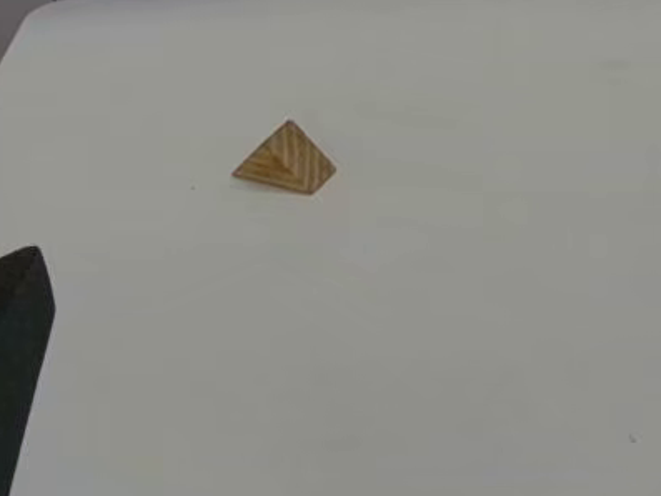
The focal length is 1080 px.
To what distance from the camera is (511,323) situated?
43.8 centimetres

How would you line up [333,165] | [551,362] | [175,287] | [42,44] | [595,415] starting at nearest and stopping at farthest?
[595,415]
[551,362]
[175,287]
[333,165]
[42,44]

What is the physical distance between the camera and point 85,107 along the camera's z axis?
623 mm

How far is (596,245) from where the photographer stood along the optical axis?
1.552ft

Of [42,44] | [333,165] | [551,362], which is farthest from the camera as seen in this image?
[42,44]

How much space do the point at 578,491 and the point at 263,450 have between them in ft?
0.378

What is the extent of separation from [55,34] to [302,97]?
19.5 cm

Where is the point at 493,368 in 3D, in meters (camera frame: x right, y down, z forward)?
(0.064, 0.048, 0.417)

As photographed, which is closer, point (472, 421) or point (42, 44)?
point (472, 421)

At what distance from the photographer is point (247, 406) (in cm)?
41.4

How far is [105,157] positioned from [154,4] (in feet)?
0.621

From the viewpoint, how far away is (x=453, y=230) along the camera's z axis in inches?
19.42

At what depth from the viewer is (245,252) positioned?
1.626 feet

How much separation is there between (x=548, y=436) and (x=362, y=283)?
0.118 meters

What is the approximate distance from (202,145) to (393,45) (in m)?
0.142

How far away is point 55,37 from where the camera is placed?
707 mm

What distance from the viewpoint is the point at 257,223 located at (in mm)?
512

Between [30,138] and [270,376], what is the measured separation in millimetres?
247

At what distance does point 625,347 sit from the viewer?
0.419 m

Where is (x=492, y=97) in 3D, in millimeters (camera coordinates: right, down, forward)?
(88, -81, 586)

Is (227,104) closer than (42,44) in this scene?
Yes

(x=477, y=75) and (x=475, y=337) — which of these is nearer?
(x=475, y=337)

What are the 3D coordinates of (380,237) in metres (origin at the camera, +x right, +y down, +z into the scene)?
(0.024, -0.004, 0.495)
